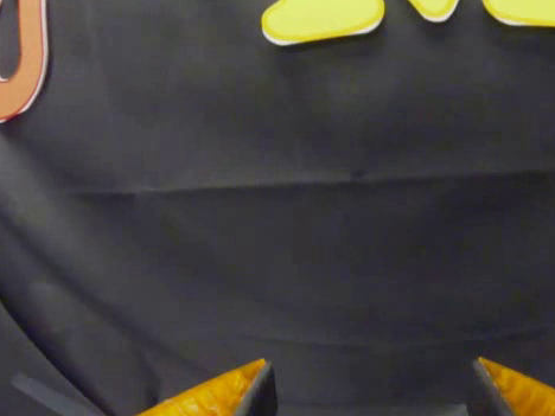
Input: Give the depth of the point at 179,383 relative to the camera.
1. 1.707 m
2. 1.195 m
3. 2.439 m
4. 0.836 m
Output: 4
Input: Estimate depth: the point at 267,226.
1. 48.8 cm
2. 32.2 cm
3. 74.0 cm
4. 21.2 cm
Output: 1
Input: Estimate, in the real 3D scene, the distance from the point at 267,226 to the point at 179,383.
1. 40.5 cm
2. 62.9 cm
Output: 2
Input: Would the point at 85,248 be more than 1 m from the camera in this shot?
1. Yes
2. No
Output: 2
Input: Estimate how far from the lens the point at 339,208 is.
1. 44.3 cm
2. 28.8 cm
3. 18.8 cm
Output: 1
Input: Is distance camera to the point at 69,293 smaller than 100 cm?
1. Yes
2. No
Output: 1
